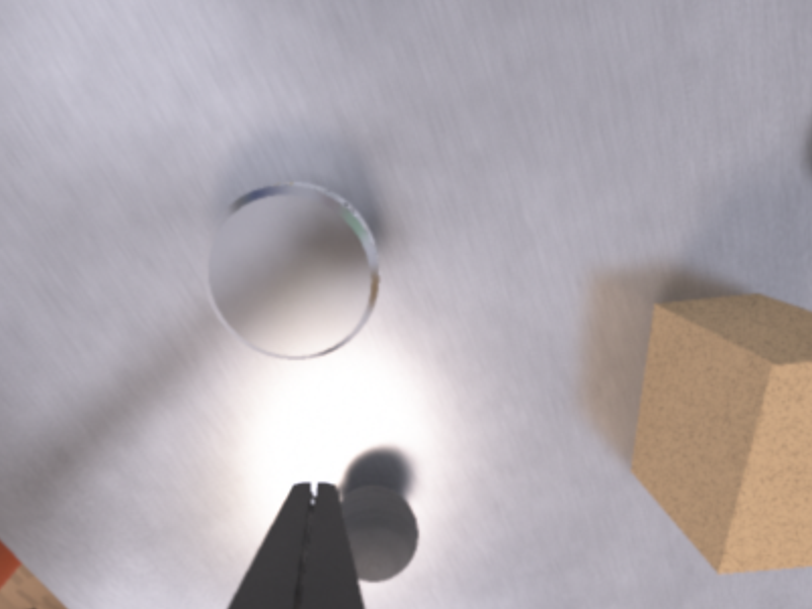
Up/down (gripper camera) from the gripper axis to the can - up
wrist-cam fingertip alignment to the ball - 2.2 centimeters right, then 11.5 centimeters down
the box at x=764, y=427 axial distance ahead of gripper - 7.0 centimeters
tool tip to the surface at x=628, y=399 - 24.3 centimeters
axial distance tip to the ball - 11.0 centimeters
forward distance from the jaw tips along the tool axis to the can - 12.3 centimeters
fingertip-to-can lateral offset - 1.9 centimeters left
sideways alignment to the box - 18.3 centimeters right
